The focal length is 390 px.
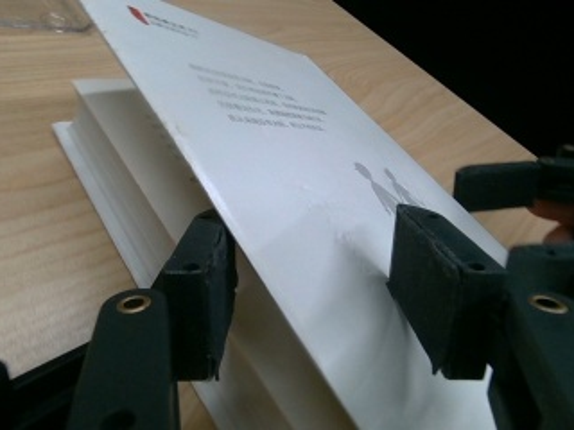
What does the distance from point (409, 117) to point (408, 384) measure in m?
0.29

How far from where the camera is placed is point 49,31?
21.2cm

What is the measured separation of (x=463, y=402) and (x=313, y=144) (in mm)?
95

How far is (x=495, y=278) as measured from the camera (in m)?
0.07

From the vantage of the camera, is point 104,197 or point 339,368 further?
point 104,197

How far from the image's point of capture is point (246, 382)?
98 mm

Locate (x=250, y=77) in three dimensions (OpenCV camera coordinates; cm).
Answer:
(-1.5, -5.6, 15.7)

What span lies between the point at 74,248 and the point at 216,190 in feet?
0.27

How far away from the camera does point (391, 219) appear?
0.15 m

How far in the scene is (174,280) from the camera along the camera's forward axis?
0.07m

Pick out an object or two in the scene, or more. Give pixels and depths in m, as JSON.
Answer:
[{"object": "white book", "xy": [273, 142], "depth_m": 0.122}]

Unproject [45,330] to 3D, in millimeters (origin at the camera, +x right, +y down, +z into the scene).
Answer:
(-74, 36, 116)

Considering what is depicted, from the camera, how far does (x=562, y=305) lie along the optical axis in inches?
2.56

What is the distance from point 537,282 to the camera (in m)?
0.13

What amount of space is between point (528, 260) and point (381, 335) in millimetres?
71

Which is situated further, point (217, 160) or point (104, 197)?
point (104, 197)

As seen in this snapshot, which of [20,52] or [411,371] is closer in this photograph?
[411,371]

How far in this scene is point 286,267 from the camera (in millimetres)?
86
